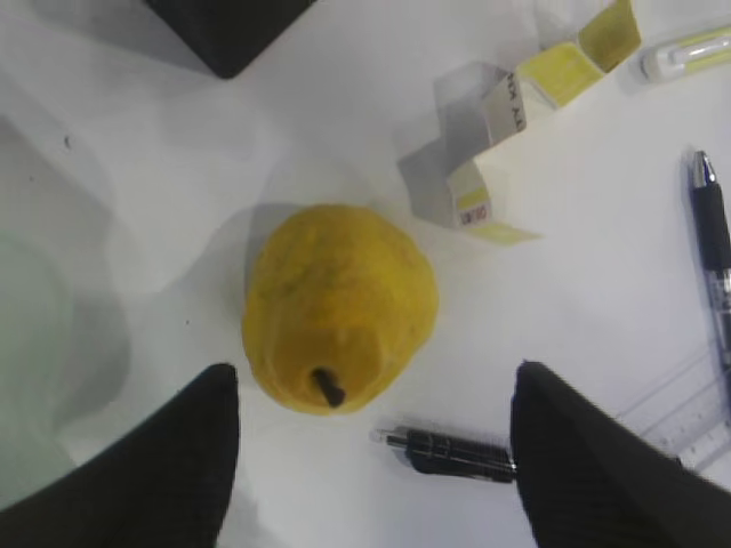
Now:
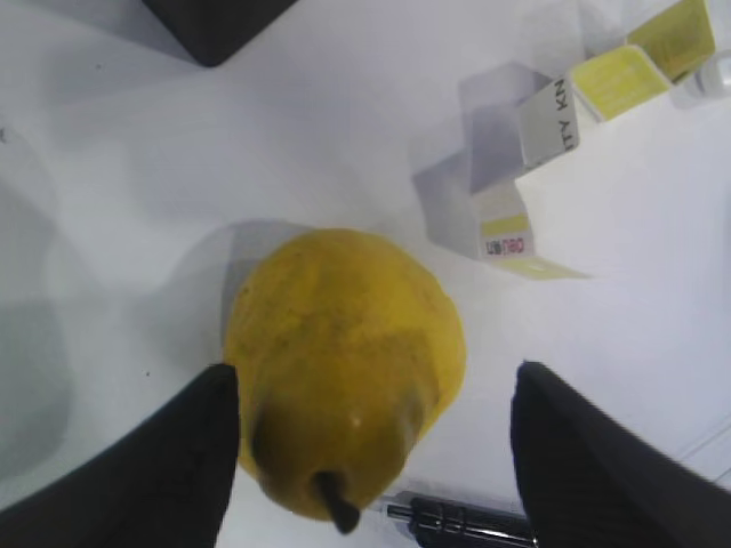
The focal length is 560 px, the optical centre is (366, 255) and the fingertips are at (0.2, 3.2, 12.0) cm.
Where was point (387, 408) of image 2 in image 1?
[368, 328]
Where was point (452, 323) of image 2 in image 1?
[425, 273]
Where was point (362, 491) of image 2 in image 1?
[349, 385]
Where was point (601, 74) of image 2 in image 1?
[549, 68]
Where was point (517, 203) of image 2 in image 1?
[478, 177]
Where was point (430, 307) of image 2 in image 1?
[405, 261]
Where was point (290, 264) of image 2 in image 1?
[294, 230]
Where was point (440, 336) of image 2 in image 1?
[414, 282]
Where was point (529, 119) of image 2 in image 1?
[492, 109]
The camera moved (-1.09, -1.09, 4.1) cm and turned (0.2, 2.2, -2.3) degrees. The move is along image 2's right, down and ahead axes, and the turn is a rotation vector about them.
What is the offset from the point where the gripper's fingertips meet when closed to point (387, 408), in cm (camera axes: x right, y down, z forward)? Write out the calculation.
In image 1: (368, 328)
Lens distortion: small
Without the rotation = (368, 328) rotated by (-0.2, -2.2, 2.3) degrees = (344, 330)
Parallax in y = 330 − 408 = -78 px
Pixels from centre = 330 − 255 = 75 px
Depth = (focal length × move down − pixels from centre × move ahead) ÷ parallax = (560 × (-1.09) − 75 × 4.1) ÷ (-78) = (-610.4 − 307.5) ÷ (-78) = -917.9 ÷ (-78) = 11.8 cm
Right of the camera = (x − centre x) × depth ÷ focal length = (387 − 366) × 11.8 ÷ 560 = 0.4 cm
Down from the camera = (y − centre y) × depth ÷ focal length = (408 − 255) × 11.8 ÷ 560 = 3.2 cm
From the fingertips = (right, down, depth) − fingertips = (0.4, 3.2, 11.8) − (0.2, 3.2, 12.0) = (0.2, 0.0, -0.2) cm
If I closed now, would that point be between the fingertips? yes
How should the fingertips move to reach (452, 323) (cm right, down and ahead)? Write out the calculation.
In image 1: (425, 273)
Lens distortion: small
Without the rotation = (425, 273) rotated by (-0.2, -2.2, 2.3) degrees = (403, 277)
Parallax in x = 403 − 452 = -49 px
Pixels from centre = 403 − 366 = 37 px
Depth = (focal length × move right − pixels from centre × move ahead) ÷ parallax = (560 × (-1.09) − 37 × 4.1) ÷ (-49) = (-610.4 − 151.7) ÷ (-49) = -762.1 ÷ (-49) = 15.6 cm
Right of the camera = (x − centre x) × depth ÷ focal length = (452 − 366) × 15.6 ÷ 560 = 2.4 cm
Down from the camera = (y − centre y) × depth ÷ focal length = (323 − 255) × 15.6 ÷ 560 = 1.9 cm
From the fingertips = (right, down, depth) − fingertips = (2.4, 1.9, 15.6) − (0.2, 3.2, 12.0) = (2.2, -1.3, 3.6) cm
If I closed now, would that point be between the fingertips? no
